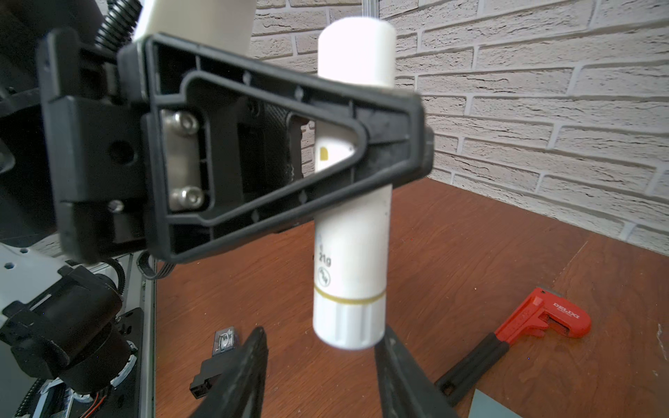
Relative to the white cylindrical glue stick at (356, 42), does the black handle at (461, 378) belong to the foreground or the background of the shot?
The background

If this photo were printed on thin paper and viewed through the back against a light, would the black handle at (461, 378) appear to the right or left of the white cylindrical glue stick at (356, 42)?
Left

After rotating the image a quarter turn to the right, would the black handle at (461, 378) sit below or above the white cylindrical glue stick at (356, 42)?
Below

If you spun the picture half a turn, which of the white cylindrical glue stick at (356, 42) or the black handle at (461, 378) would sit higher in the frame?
The black handle

